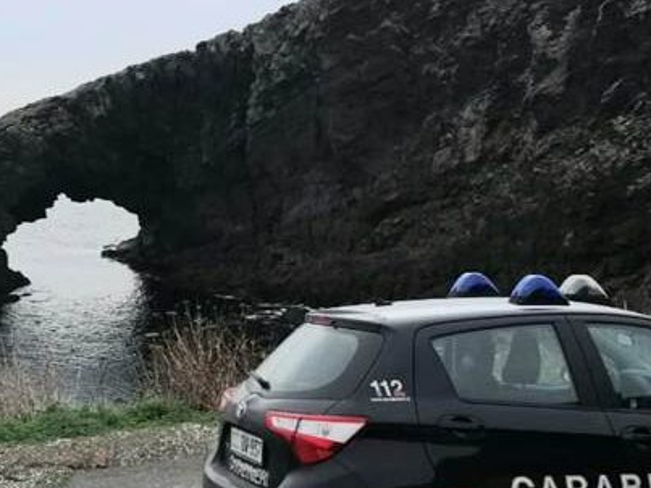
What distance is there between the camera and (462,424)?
5.89 m

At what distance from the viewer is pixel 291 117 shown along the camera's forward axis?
60.8 meters

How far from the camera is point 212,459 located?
21.7 ft

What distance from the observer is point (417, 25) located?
5627 cm

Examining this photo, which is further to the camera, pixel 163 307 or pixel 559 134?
pixel 163 307

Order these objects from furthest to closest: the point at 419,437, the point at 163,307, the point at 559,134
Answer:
the point at 163,307
the point at 559,134
the point at 419,437

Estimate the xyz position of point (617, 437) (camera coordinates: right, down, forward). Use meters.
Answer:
(1.44, 0.95, 6.06)

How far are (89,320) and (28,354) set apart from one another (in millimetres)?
10846

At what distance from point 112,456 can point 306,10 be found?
51.6m

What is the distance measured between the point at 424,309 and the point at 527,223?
42.4 m

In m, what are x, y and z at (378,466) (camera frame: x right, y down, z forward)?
(0.25, 1.02, 5.73)

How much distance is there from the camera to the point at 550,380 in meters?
6.15

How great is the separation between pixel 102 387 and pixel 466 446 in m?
29.9

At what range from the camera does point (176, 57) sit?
65.5 metres

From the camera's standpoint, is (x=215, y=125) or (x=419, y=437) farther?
(x=215, y=125)

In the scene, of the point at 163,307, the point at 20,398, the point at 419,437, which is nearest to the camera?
the point at 419,437

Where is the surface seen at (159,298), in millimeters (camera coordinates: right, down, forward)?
(-8496, 2744, 63554)

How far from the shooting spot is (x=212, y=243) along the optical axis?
2770 inches

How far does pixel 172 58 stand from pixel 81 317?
15.9 meters

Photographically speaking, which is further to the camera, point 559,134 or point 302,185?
point 302,185

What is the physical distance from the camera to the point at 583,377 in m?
6.17

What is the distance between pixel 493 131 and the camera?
51734 mm

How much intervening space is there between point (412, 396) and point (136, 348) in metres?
41.7
